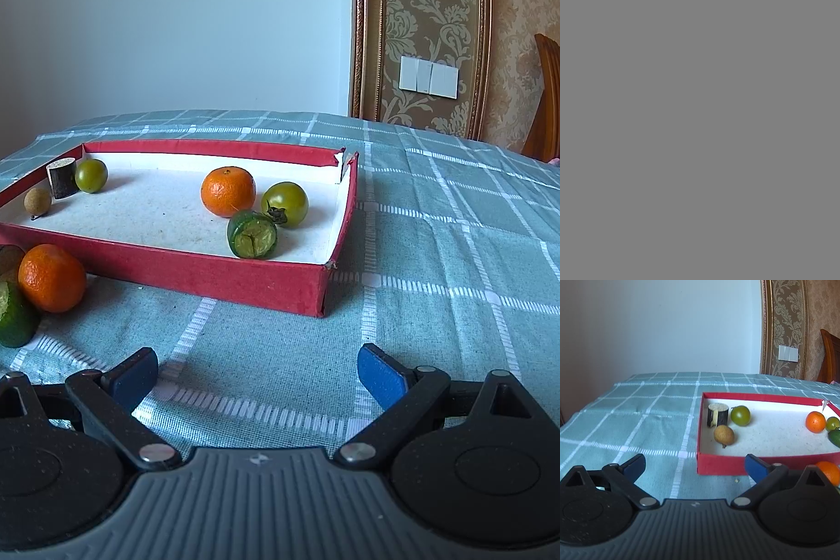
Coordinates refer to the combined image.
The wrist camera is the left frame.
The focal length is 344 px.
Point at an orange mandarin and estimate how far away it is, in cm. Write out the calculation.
Pixel: (228, 192)
Edge pixels: (201, 198), (255, 184)
Span in pixels = √((255 - 201)² + (198 - 184)²) = 56 px
Real span ≈ 4.2 cm
Distance from the camera = focal length × real span / span in pixels = 344 × 4.2 / 56 = 25.8 cm
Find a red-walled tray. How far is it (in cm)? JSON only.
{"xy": [216, 282], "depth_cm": 18.1}
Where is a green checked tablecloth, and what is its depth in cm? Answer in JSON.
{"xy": [468, 286], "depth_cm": 19.6}
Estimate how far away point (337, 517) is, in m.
0.04
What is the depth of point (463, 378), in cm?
14.2
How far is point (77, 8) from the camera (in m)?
0.62
